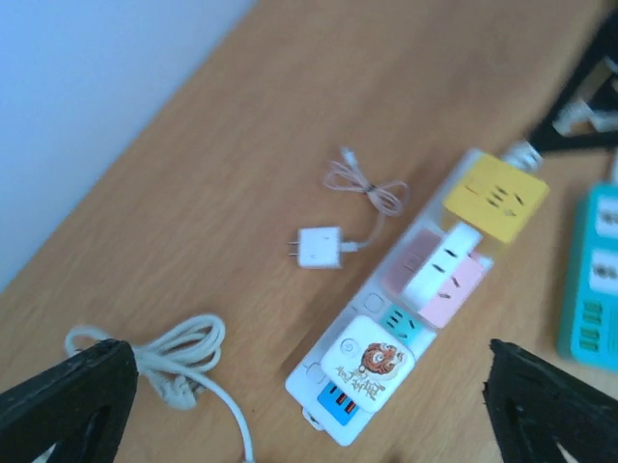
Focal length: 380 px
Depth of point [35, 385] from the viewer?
Looks like 0.070 m.

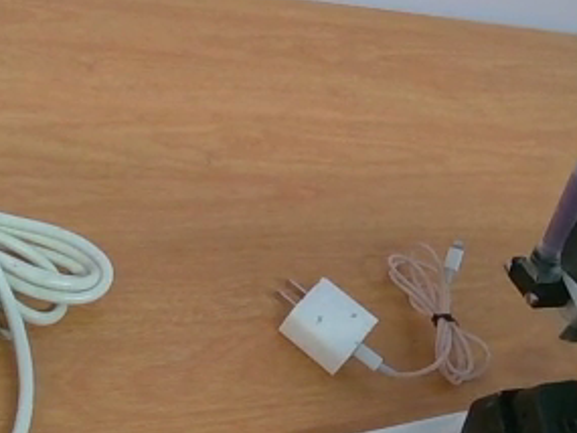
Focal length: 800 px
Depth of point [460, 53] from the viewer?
Looks like 0.763 m.

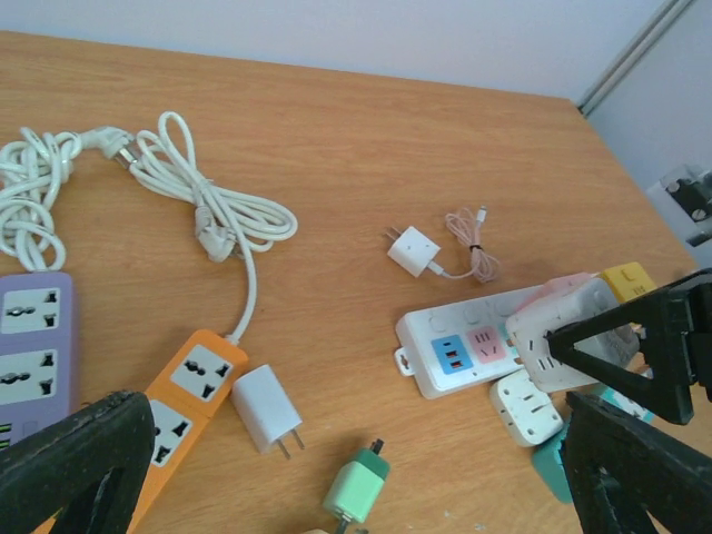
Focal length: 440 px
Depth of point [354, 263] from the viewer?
Looks like 0.462 m.

